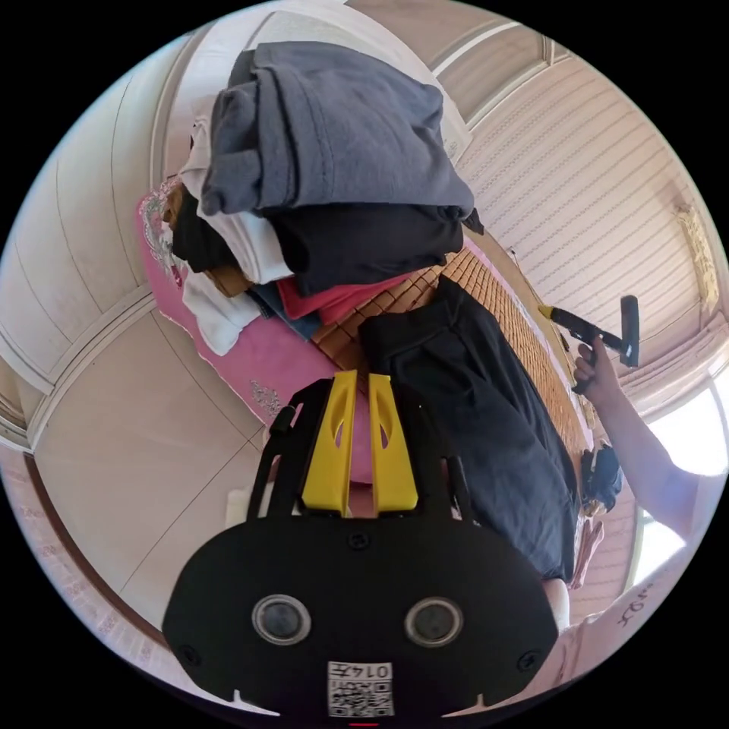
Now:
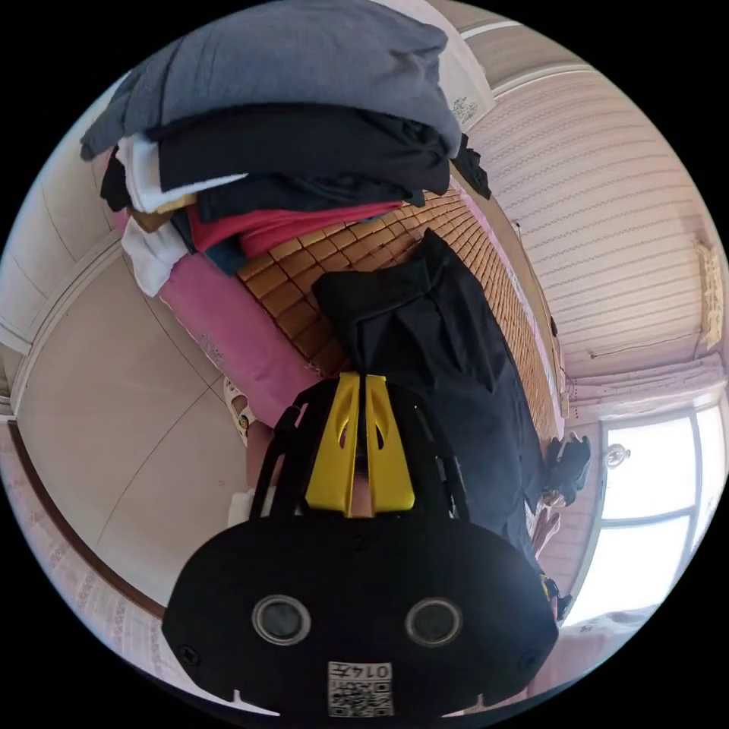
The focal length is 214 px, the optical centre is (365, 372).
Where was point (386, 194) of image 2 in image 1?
[422, 262]
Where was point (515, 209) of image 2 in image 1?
[508, 237]
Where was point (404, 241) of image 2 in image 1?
[429, 293]
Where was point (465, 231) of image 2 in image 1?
[472, 272]
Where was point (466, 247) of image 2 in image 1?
[476, 287]
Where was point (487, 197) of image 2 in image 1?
[481, 232]
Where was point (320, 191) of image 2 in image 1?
[380, 268]
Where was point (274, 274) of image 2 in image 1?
[339, 336]
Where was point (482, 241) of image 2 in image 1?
[487, 278]
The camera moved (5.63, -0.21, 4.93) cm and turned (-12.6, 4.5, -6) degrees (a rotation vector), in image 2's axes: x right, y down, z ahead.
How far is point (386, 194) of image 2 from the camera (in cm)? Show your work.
Match in image 1: (422, 262)
Lens distortion: too large to triangulate
Depth ≈ 19.0 cm
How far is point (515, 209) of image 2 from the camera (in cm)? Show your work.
Match in image 1: (508, 237)
Lens distortion: too large to triangulate
Depth ≈ 135.2 cm
